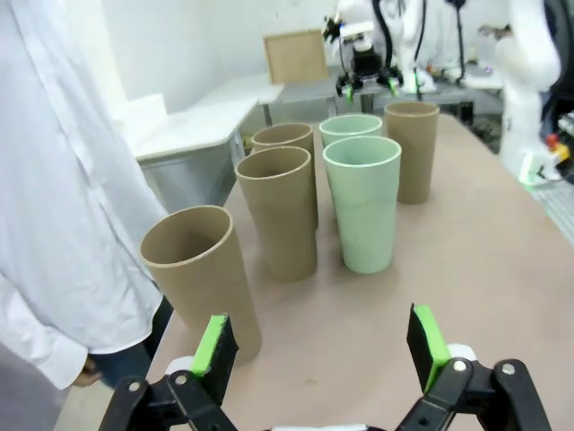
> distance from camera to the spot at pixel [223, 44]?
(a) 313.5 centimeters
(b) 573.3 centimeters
(a)
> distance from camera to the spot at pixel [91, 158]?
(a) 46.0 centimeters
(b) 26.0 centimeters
(a)
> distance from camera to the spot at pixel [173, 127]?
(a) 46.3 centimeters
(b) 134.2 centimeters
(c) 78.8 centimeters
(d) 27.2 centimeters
(b)
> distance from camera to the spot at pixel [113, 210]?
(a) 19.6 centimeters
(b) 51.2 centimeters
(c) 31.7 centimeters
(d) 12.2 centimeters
(b)
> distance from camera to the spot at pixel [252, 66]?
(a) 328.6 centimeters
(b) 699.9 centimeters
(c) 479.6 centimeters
(a)
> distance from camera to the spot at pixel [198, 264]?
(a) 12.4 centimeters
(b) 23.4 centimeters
(b)
